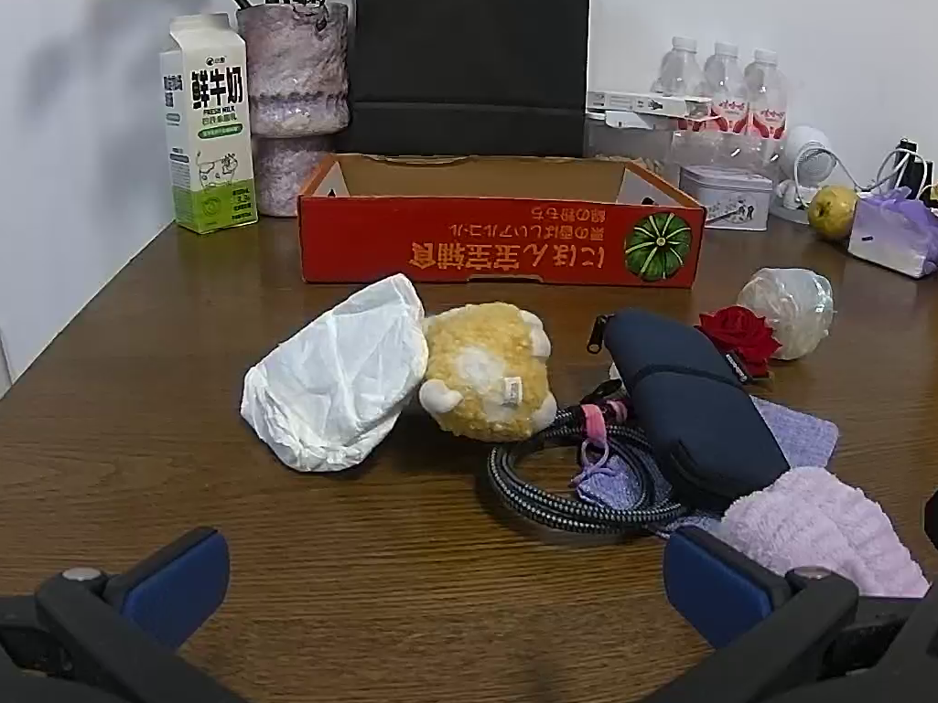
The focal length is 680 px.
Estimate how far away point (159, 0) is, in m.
0.71
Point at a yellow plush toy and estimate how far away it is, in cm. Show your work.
Pixel: (492, 382)
Edges: (479, 303), (491, 443)
Apparent span = sqrt((491 - 479)^2 + (443 - 303)^2) = 141 px
Actual span: about 6.1 cm
Distance = focal length * actual span / apparent span = 680 * 6.1 / 141 = 29.4 cm
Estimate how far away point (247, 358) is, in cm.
41.7
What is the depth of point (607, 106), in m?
0.72
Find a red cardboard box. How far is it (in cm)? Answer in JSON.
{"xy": [497, 250], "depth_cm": 52.7}
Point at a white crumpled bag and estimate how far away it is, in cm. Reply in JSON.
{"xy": [341, 387], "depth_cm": 29.6}
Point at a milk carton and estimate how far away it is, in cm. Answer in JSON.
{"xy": [209, 126], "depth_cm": 64.1}
